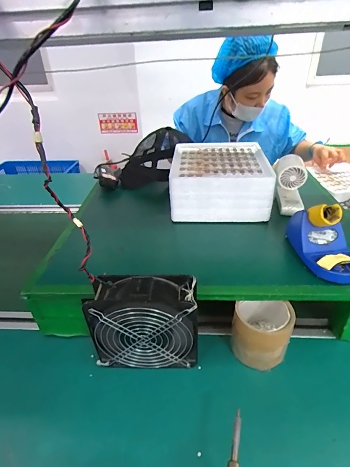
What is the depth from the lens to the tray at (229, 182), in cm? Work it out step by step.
Opposite edges: (169, 182), (275, 182)
True size across the line of sight: about 24.9 cm
Size in pixels = 275 - 169 = 106 px
Focal length: about 280 px
Depth = focal length * true size / size in pixels = 280 * 24.9 / 106 = 65.8 cm
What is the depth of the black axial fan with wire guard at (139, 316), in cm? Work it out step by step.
Opposite edges: (85, 319), (197, 319)
True size across the line of sight: about 16.6 cm
Size in pixels = 197 - 85 = 112 px
Depth = focal length * true size / size in pixels = 280 * 16.6 / 112 = 41.5 cm
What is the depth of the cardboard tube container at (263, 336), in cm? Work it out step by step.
Opposite edges: (263, 300), (263, 371)
True size across the line of sight: about 11.0 cm
Size in pixels = 371 - 300 = 71 px
Depth = focal length * true size / size in pixels = 280 * 11.0 / 71 = 43.4 cm
